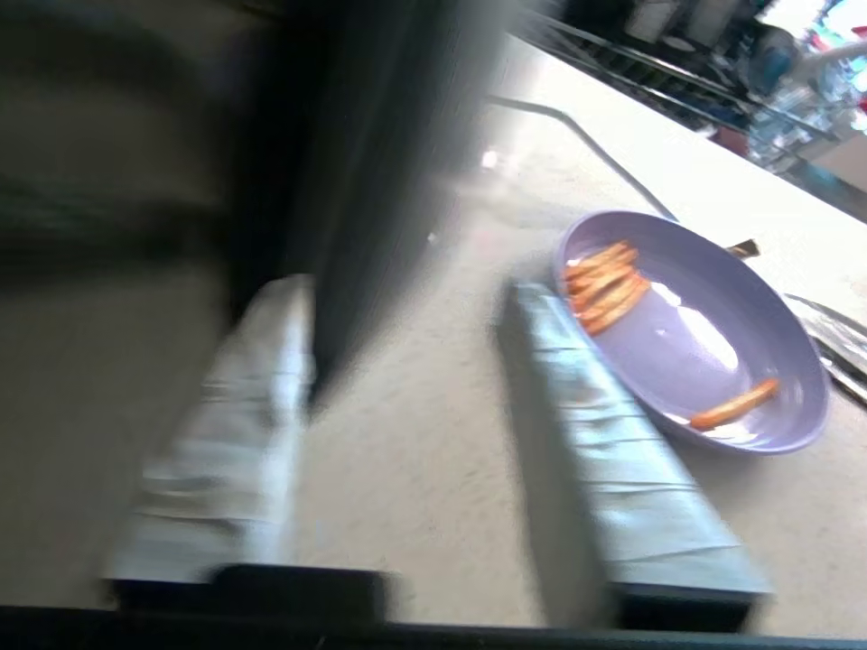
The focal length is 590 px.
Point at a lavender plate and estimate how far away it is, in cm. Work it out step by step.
Location: (708, 337)
Opposite edges: (598, 214), (791, 451)
Span in pixels = √((791 - 598)² + (451 - 214)²) = 306 px
True span ≈ 19.6 cm
Depth = focal length · true span / span in pixels = 590 · 19.6 / 306 = 37.8 cm
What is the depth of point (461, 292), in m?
0.379
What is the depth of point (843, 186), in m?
2.037
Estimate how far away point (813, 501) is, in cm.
35.2
